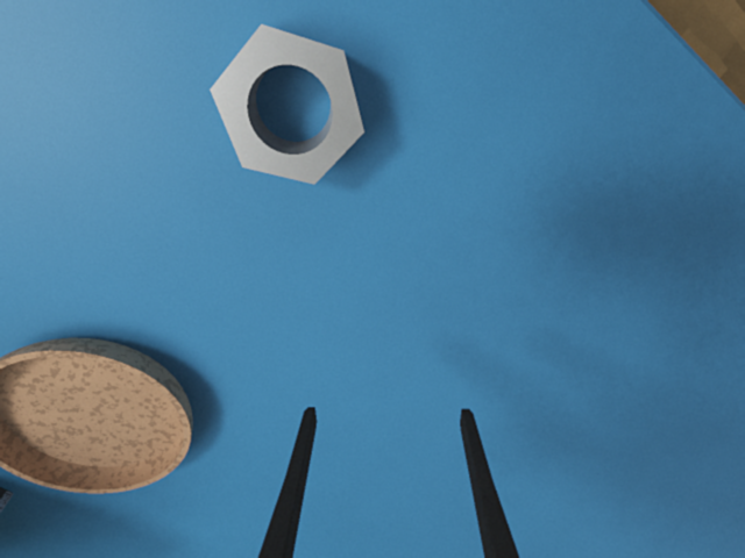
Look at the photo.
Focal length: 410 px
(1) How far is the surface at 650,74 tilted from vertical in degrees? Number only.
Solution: 90
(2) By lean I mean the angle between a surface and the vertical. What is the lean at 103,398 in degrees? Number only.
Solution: 90
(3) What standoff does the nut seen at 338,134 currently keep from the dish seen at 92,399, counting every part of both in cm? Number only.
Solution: 8.0
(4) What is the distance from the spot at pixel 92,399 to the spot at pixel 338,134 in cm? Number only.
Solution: 13.4
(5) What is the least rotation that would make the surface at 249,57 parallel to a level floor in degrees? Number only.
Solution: 0
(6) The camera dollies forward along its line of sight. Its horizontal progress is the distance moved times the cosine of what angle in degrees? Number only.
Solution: 60
